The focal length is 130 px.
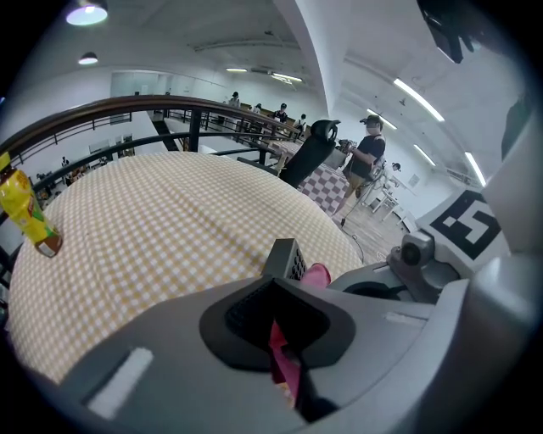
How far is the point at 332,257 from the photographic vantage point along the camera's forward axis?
345 mm

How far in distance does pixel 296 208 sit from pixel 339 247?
0.200 metres

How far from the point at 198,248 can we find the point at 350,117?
735.1cm

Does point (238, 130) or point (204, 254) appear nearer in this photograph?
point (204, 254)

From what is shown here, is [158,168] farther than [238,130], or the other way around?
[238,130]

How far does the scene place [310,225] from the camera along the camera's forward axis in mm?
419

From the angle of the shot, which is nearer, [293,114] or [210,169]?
[210,169]

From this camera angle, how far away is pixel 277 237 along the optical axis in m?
0.322

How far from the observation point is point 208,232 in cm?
25.6

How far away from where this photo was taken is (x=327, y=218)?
0.504m

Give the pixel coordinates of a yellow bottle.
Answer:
(25, 212)

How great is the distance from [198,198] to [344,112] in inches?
285.69

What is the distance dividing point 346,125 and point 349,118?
35.1 centimetres

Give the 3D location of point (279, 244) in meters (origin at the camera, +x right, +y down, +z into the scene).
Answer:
(0.011, 0.037, 0.165)

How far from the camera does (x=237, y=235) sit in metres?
0.265

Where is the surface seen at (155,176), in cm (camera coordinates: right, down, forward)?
(-35.6, -12.2, 30.7)

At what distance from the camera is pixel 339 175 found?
56.01 inches

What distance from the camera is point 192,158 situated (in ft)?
1.511
